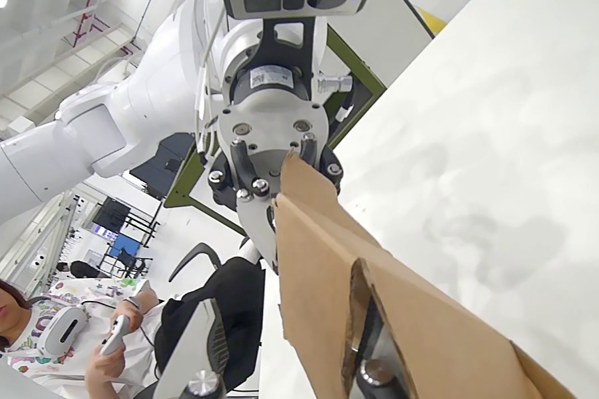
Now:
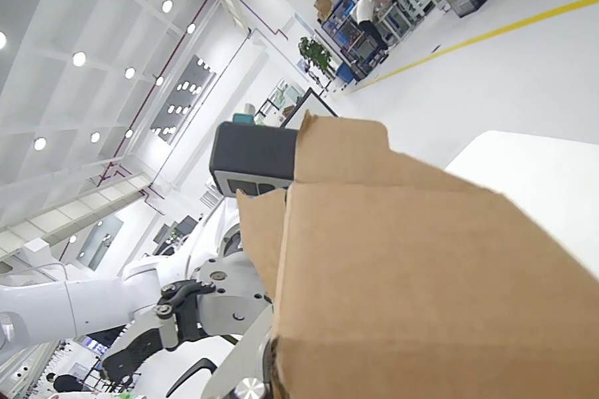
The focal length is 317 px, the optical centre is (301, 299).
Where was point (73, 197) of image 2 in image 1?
[49, 63]
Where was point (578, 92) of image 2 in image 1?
out of view
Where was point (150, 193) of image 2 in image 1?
[133, 51]
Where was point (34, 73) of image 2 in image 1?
out of view
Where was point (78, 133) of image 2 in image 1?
out of view
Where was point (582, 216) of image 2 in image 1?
out of view
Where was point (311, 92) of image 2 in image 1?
out of view
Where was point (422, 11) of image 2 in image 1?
out of view
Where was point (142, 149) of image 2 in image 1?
out of view
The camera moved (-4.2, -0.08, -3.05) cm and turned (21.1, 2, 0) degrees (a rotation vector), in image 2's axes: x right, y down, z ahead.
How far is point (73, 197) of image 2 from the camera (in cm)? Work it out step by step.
Match in image 1: (49, 63)
Lens distortion: too large to triangulate
Estimated depth ≈ 617.3 cm
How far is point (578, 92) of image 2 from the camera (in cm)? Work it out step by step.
Match in image 1: out of view, so can't triangulate
Estimated depth ≈ 120.0 cm
